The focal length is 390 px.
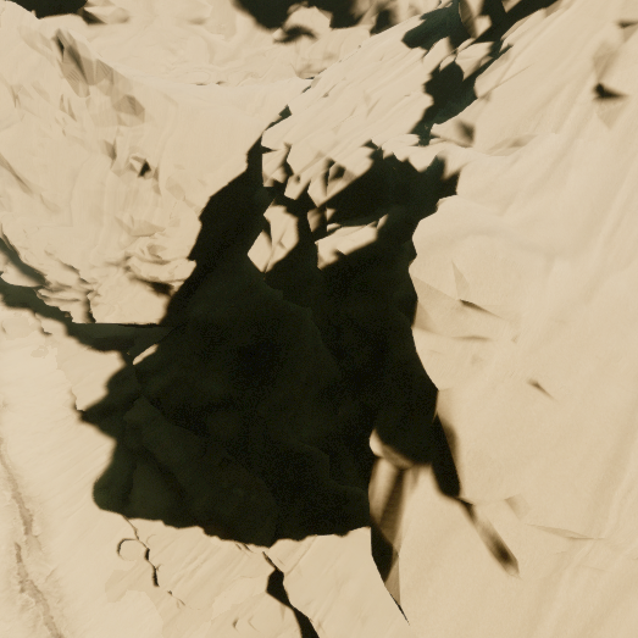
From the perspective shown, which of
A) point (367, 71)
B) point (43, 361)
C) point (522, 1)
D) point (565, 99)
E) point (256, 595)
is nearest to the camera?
point (565, 99)

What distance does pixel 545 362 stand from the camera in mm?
6177

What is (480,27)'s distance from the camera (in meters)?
13.8

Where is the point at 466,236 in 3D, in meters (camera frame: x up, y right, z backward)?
(1.15, 2.03, -5.28)

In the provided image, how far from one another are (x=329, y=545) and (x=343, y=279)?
17.2 metres

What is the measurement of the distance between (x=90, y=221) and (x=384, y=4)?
2350 cm

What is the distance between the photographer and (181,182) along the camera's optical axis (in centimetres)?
1874

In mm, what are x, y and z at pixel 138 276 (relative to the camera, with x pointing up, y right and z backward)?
(2390, -9815, -21193)

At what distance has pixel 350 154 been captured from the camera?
39.2 ft

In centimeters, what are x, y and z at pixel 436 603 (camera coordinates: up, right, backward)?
(-368, 153, -533)

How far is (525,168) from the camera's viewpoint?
7422 mm

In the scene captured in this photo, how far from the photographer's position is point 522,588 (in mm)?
5759

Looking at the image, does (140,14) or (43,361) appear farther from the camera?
(43,361)

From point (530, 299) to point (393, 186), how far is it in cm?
569

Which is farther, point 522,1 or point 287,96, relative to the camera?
point 287,96

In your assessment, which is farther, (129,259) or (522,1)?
(129,259)

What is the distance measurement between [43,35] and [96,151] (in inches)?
209

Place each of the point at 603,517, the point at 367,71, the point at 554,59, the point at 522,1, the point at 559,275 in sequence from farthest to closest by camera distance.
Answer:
the point at 367,71 → the point at 522,1 → the point at 554,59 → the point at 559,275 → the point at 603,517

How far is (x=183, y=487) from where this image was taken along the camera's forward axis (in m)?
21.3

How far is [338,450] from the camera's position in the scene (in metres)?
9.26

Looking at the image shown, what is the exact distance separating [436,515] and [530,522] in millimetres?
1248

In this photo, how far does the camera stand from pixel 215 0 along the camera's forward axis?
2349cm

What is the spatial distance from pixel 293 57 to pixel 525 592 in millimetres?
31120
